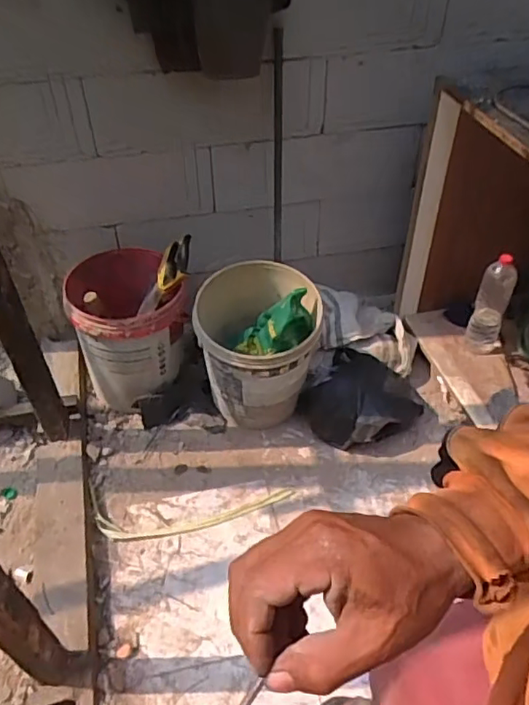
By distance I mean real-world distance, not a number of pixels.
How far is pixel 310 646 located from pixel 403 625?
0.045 m

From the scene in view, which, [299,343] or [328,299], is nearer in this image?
[299,343]

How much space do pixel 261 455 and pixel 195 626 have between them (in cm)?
48.6

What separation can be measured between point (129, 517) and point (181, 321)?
1.738ft

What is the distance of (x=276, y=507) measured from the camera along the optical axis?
147.1cm

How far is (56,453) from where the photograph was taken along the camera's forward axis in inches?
61.80

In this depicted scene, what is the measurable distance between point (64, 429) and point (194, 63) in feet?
3.378

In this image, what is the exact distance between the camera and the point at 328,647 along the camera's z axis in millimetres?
270

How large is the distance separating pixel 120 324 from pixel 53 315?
580 mm

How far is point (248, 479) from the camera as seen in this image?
1.536 meters

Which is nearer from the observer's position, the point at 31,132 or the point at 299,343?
the point at 299,343

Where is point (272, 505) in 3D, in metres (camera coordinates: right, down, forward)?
(0.019, 0.391, 1.476)

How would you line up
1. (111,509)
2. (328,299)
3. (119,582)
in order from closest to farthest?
(119,582) < (111,509) < (328,299)

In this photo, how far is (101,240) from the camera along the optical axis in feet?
5.846

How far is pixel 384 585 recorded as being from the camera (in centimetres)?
27.0

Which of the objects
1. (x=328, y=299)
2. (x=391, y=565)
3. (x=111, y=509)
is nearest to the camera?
(x=391, y=565)

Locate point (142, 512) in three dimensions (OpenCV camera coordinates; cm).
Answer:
(-31.4, 41.0, 148.1)

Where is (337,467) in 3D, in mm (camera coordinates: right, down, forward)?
(193, 306, 1533)

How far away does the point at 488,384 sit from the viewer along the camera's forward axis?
1.639 m

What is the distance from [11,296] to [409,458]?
108.0 cm

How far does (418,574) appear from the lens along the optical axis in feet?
0.917

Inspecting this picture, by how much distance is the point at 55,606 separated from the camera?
49.62 inches

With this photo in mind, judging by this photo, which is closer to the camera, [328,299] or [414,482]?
[414,482]
